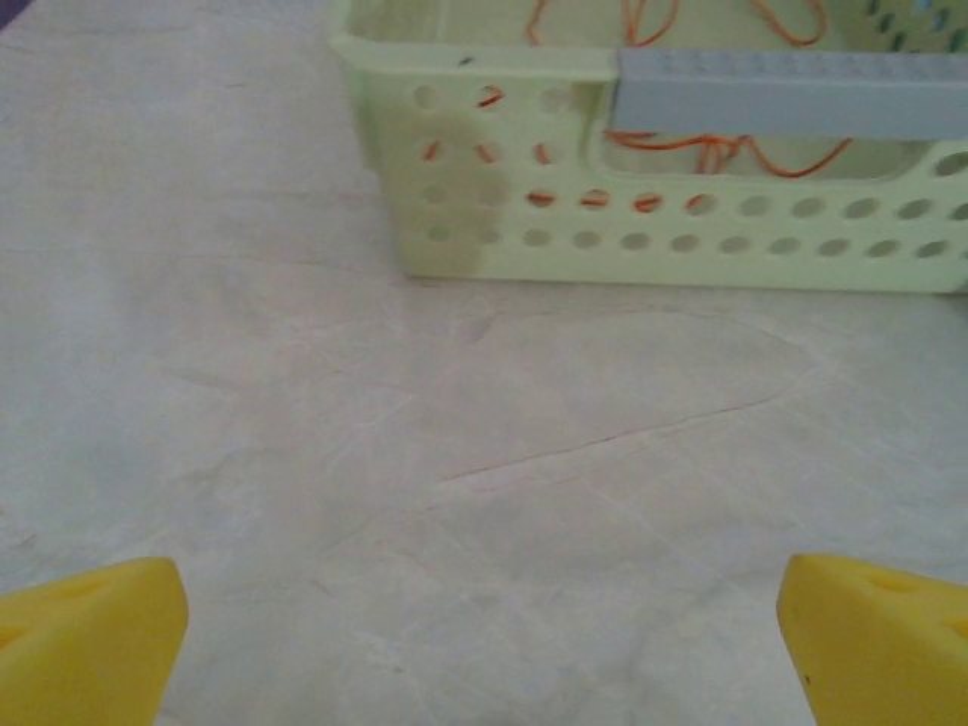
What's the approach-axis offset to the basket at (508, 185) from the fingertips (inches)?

around 3.8in

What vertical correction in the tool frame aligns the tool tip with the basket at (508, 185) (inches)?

1.8in up

